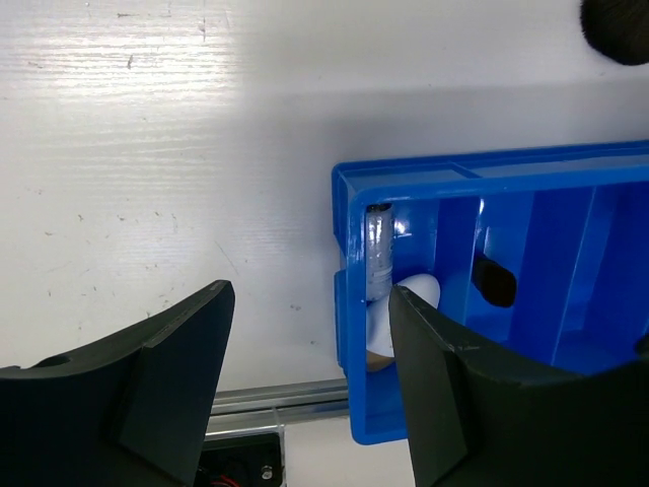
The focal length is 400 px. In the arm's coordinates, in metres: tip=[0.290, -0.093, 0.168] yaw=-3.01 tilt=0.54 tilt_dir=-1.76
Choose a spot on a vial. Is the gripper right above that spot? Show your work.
Vial: at (378, 253)
Going straight down, the gripper lands at: (279, 192)
Error right in the picture: about 0.066 m
Error up in the picture: about -0.037 m
Picture right, in the arm's axes = (cos(yaw), sin(yaw)) = (cos(-3.01), sin(-3.01)) = (-0.991, -0.131)
Picture up, in the arm's axes = (-sin(yaw), cos(yaw)) = (0.131, -0.991)
Move = error right * picture right + error up * picture up = 0.066 * (-0.991, -0.131) + (-0.037) * (0.131, -0.991) = (-0.070, 0.028) m
Goal = tip + move = (0.290, -0.093) + (-0.070, 0.028) = (0.220, -0.065) m
Length of the move = sqrt((-0.070)^2 + 0.028^2) = 0.075 m
Lined up (within 0.02 m)? 0.075 >= 0.02, so no
